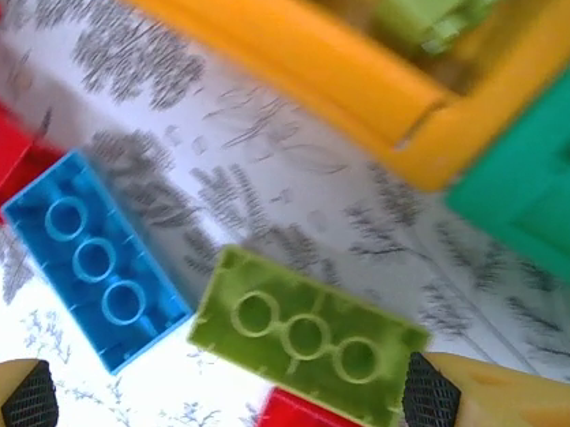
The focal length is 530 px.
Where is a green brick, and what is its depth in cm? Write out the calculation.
Location: (308, 334)
Endpoints: (288, 389), (333, 288)
Size in the image = sqrt((333 - 288)^2 + (389 - 288)^2) = 111 px
True size ≈ 3.2 cm
Depth = focal length * true size / size in the image = 530 * 3.2 / 111 = 15.3 cm
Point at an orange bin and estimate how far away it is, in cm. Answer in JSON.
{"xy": [261, 21], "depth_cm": 14.7}
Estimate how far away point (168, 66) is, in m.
0.191
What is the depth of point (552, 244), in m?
0.133
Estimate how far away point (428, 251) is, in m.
0.172
